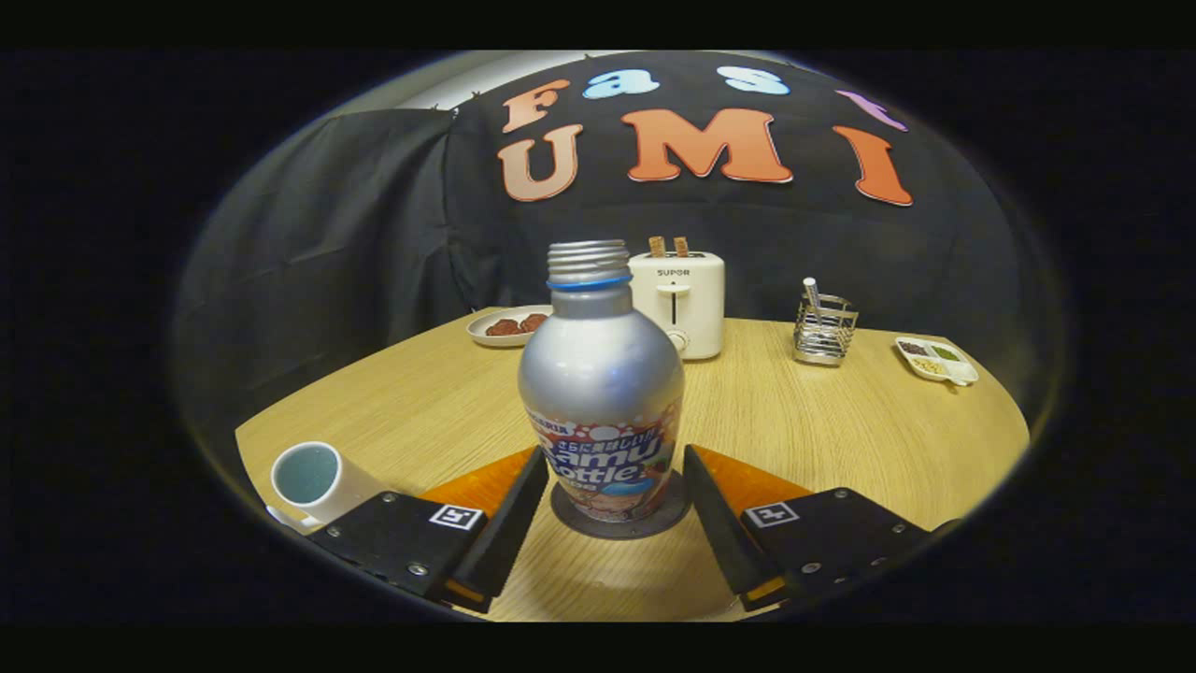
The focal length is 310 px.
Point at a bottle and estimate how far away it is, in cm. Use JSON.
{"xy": [600, 365], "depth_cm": 10.1}
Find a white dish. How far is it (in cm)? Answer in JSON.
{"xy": [483, 337], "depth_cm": 49.3}
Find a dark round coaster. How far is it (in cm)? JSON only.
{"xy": [662, 520], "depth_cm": 15.2}
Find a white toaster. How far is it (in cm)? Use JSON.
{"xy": [678, 283], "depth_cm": 36.7}
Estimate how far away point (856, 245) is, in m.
0.47
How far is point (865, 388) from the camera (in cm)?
26.1
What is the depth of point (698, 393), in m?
0.32
